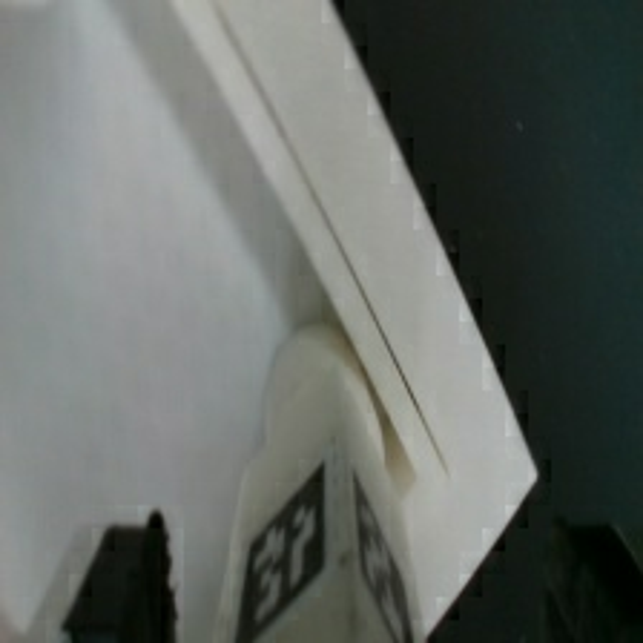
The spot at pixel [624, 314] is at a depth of 0.163 m.
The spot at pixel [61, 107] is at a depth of 0.128 m.
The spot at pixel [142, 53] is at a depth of 0.129 m.
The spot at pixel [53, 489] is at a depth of 0.146 m.
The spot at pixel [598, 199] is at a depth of 0.155 m.
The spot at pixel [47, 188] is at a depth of 0.131 m.
